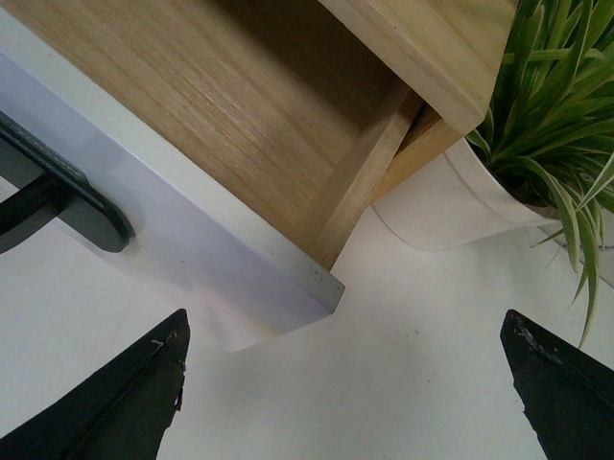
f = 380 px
How far must the end effector travel sideways and vertically to aim directly at the plant near (561, 115)?
(A) left 17.6 centimeters / up 0.7 centimeters (B) right 17.6 centimeters / up 0.7 centimeters

(B) right 17.6 centimeters / up 0.7 centimeters

Would the plant near (561, 115) remain out ahead of the end effector after it moves 48 centimeters forward?
(A) Yes (B) No

(B) No

Find the left/right offset of the white pot near (451, 205) relative to the tips of the gripper.
(A) right 11.2 centimeters (B) left 11.2 centimeters

(A) right 11.2 centimeters

After going 40 centimeters forward, am I still short of the white pot near (451, 205)?
(A) No (B) Yes

(A) No

